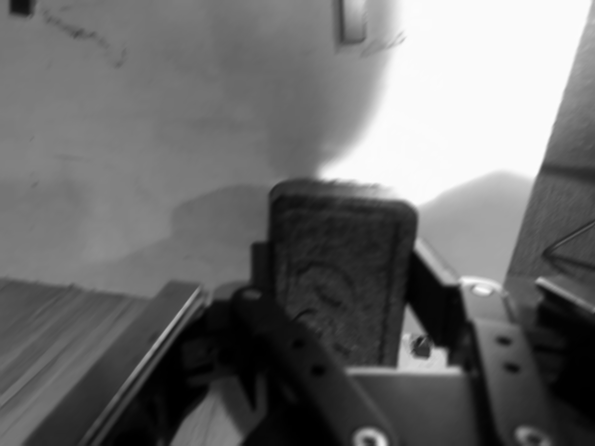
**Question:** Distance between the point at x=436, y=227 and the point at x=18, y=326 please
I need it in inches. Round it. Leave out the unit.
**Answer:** 26

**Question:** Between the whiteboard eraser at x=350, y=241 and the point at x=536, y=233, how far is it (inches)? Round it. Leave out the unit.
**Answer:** 42

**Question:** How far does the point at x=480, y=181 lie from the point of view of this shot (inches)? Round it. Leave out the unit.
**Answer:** 8

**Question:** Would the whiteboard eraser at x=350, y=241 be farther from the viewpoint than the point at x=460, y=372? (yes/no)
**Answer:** Yes

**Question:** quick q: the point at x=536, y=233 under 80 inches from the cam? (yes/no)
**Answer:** Yes

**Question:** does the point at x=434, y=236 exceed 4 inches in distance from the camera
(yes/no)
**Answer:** Yes

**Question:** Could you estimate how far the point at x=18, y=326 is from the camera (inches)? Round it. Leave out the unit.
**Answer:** 25

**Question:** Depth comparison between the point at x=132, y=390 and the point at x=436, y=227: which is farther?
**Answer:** point at x=436, y=227

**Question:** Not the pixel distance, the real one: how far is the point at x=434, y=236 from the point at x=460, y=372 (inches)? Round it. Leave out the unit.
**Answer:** 5

